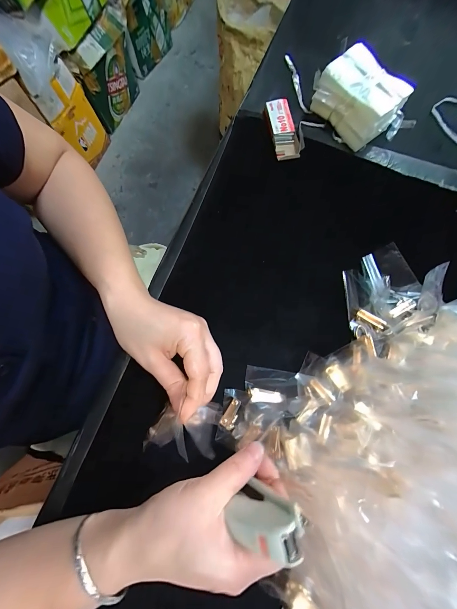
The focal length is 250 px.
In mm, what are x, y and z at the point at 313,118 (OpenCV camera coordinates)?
(117, -257, 345)

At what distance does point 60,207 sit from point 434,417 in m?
0.42

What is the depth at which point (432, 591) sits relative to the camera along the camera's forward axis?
0.21 metres

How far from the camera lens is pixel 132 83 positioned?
120.4cm

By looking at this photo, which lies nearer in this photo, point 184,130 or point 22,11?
point 22,11

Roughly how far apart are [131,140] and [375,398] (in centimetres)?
142.3

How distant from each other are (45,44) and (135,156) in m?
0.41

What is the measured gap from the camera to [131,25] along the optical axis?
3.486 feet

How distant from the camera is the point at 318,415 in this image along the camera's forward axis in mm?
267

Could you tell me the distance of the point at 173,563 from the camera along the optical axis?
0.538 feet

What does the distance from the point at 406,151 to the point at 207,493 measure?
0.46 metres

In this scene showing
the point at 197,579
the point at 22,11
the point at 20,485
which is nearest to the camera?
the point at 197,579

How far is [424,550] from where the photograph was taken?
0.711 feet

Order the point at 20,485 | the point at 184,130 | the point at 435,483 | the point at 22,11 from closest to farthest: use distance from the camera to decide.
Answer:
the point at 435,483, the point at 20,485, the point at 22,11, the point at 184,130

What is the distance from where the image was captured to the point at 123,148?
3.845 feet

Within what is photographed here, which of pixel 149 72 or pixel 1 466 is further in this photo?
pixel 149 72

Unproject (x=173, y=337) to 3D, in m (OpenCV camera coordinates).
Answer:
(-0.047, 0.028, 0.214)

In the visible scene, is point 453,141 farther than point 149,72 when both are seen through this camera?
No

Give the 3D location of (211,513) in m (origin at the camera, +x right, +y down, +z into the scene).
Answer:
(-0.012, 0.147, 0.176)

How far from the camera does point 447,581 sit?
211 mm

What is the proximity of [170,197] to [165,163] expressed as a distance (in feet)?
0.52

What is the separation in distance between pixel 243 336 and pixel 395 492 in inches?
8.13

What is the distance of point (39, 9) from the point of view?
2.612 feet
